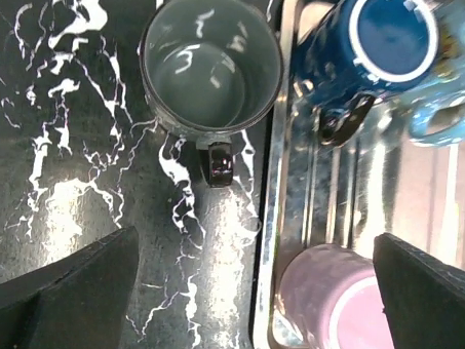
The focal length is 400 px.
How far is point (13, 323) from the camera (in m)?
0.071
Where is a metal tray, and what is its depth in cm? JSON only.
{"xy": [436, 197], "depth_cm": 39.3}
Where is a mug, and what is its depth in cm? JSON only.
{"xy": [372, 48], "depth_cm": 27.9}
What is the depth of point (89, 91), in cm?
30.7
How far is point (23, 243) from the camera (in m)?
0.294
